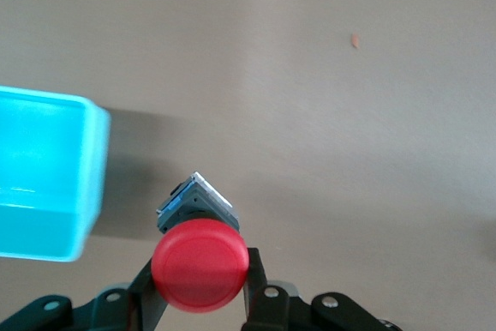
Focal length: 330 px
### Edge to edge, how wide is the red button? Roughly is fine.
About 4 cm

### Estimate the camera's range to the red button. Roughly is fine.
About 13 cm

